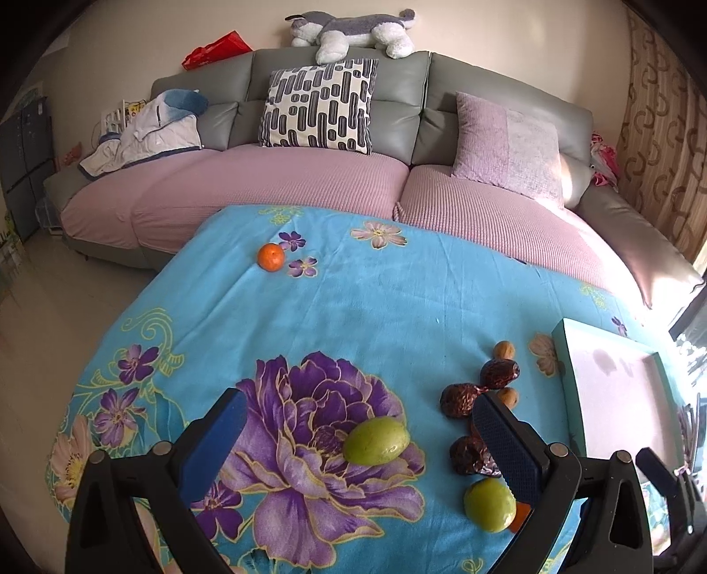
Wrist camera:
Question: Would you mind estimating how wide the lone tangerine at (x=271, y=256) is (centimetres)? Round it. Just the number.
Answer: 4

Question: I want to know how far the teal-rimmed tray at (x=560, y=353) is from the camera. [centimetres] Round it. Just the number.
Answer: 27

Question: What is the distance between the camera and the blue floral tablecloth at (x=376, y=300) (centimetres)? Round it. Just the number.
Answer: 32

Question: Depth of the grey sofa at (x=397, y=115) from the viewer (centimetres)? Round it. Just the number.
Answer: 80

